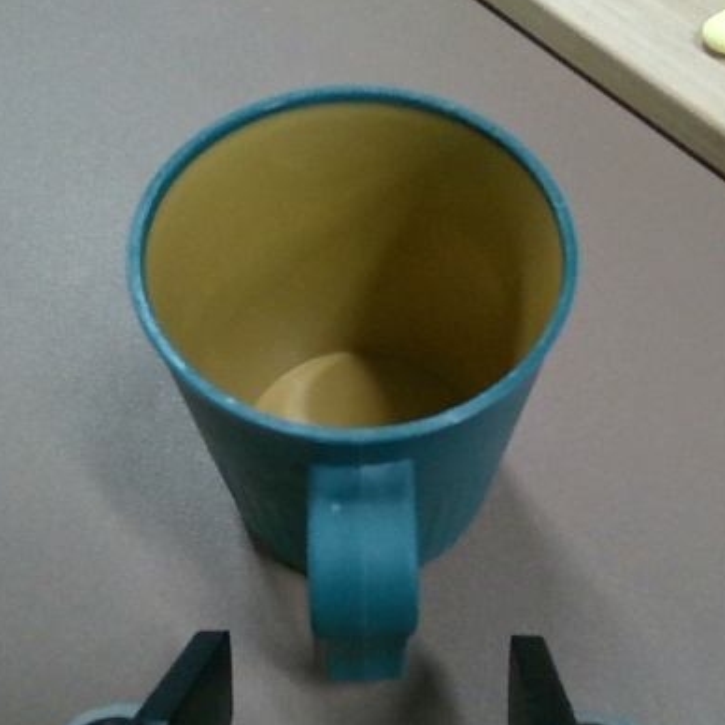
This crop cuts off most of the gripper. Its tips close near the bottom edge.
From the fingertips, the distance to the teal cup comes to 11 cm.
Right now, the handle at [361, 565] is 6 cm from the gripper tips.
